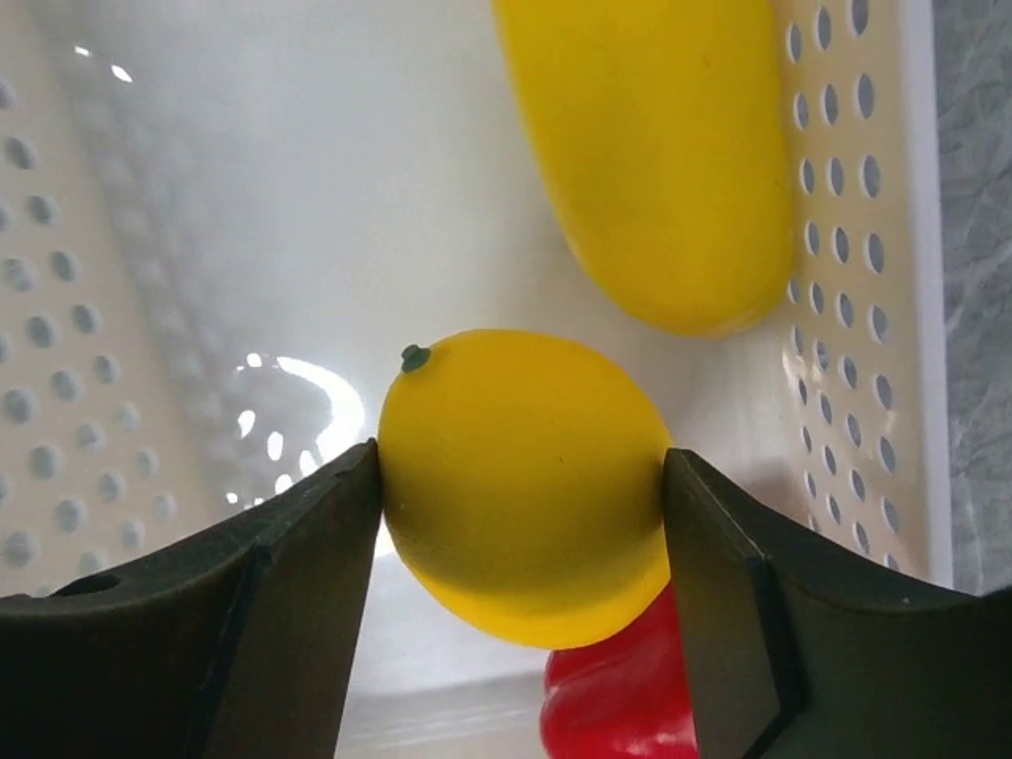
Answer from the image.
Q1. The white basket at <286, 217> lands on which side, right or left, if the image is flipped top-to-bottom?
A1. left

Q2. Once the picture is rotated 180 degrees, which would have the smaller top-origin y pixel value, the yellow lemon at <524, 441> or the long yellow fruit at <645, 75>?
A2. the yellow lemon

